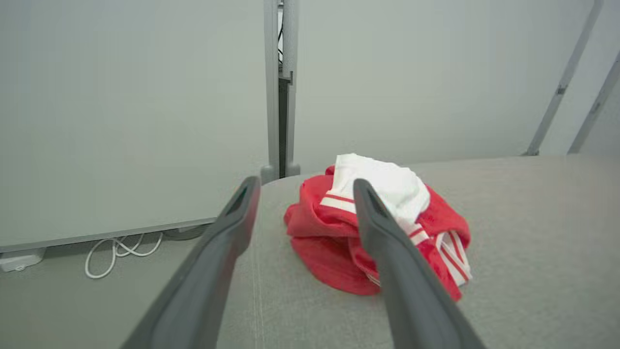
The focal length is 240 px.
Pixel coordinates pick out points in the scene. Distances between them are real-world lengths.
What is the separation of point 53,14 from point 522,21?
1198 millimetres

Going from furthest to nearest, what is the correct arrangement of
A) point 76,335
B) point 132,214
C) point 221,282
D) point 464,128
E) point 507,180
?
1. point 464,128
2. point 132,214
3. point 76,335
4. point 507,180
5. point 221,282

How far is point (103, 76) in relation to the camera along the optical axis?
0.488m

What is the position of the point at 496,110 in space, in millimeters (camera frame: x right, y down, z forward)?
(699, -229, 843)

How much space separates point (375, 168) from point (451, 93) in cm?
70.2

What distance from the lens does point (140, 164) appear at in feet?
1.960

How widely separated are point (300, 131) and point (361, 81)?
0.721ft

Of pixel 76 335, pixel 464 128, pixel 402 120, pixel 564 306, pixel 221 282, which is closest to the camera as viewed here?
pixel 221 282

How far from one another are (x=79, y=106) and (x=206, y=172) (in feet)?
1.006

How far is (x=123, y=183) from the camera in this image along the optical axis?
60.7 cm

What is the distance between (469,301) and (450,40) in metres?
0.728

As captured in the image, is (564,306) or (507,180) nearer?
(564,306)

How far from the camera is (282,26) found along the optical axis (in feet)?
1.805

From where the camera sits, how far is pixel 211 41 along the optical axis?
517 mm

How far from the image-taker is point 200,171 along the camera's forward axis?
2.141ft

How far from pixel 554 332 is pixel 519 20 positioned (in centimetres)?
90.7

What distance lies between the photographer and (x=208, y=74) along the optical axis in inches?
21.51

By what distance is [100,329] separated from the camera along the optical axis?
0.505 meters

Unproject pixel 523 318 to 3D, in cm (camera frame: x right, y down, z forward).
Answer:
(17.9, 12.1, 18.4)

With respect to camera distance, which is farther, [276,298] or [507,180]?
[507,180]

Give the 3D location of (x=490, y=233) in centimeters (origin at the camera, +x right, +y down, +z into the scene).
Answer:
(21.8, 7.2, 27.2)

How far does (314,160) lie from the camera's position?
74.0 centimetres

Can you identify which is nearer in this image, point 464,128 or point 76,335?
point 76,335
